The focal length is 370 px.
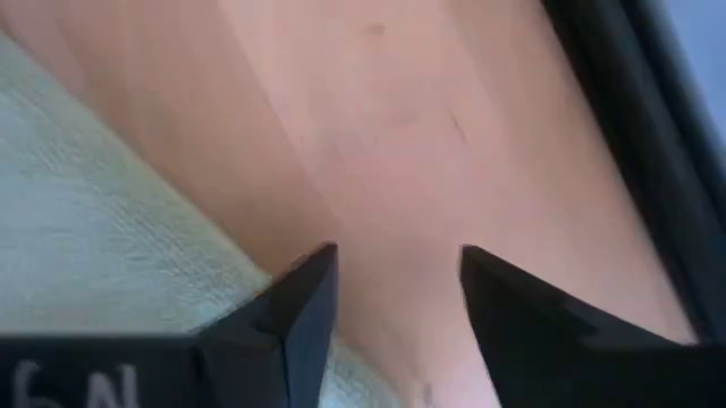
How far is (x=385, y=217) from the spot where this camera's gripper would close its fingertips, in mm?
27

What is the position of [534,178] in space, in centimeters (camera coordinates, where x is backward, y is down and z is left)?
(-13.9, -1.0, -6.5)

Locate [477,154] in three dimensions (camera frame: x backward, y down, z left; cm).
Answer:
(-13.5, -1.8, -4.2)

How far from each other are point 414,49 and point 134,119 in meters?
0.098

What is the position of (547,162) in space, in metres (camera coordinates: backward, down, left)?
(-0.139, -0.016, -0.070)

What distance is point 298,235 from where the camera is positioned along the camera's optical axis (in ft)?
0.420

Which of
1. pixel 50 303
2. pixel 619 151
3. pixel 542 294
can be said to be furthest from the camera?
pixel 619 151

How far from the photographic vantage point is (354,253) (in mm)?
131

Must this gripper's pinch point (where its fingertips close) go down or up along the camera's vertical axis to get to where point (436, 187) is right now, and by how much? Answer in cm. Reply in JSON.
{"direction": "up", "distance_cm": 2.4}

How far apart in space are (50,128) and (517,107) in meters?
0.160

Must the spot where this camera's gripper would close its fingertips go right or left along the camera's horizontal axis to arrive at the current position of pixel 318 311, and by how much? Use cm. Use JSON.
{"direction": "left", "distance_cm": 2.2}

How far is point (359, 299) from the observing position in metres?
0.132

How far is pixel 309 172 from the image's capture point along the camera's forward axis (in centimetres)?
12.8

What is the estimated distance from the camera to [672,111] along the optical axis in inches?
5.17

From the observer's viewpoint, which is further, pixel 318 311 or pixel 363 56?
pixel 363 56

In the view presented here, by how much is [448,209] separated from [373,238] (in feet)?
0.097

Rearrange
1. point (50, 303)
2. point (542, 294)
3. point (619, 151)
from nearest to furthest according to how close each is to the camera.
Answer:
point (542, 294) → point (50, 303) → point (619, 151)

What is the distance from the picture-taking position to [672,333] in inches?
5.82

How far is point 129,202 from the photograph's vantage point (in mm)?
121

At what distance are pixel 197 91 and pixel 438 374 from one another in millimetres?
132

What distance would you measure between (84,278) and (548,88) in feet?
0.577

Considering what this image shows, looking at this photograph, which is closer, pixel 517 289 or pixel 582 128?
pixel 517 289

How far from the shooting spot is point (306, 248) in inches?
5.06

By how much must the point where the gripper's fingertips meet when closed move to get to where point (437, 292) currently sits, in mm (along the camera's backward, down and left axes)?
(-26, 14, -17)

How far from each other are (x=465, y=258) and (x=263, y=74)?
8.9cm

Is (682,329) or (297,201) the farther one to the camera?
(682,329)

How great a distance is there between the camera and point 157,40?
0.120m
